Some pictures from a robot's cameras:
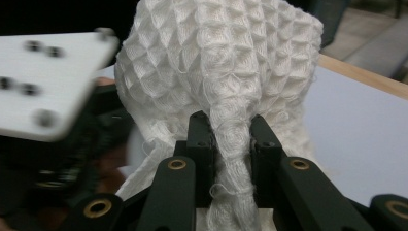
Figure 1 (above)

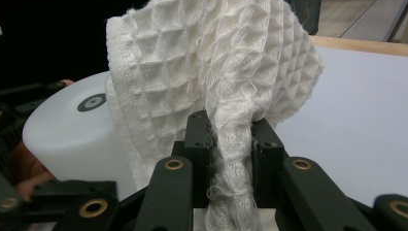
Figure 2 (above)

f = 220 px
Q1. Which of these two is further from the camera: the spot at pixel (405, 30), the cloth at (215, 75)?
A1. I think the spot at pixel (405, 30).

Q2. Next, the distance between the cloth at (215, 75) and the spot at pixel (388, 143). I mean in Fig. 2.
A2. Roughly 21.6 centimetres in a straight line.

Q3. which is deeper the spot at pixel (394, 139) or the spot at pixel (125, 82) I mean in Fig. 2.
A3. The spot at pixel (394, 139).

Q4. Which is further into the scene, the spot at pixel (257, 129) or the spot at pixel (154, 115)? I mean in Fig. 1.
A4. Looks like the spot at pixel (154, 115).

